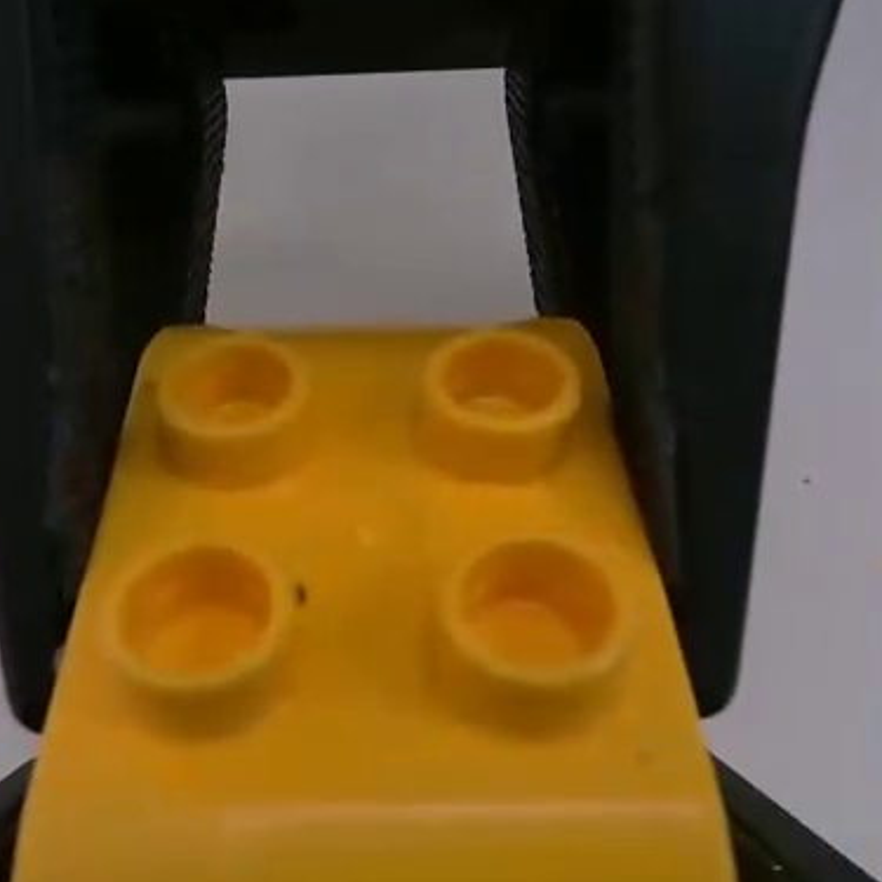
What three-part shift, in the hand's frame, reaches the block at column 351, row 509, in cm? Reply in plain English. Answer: Relative to the gripper's fingertips, the block at column 351, row 509 is positioned 0 centimeters left, 4 centimeters up and 1 centimeter back.
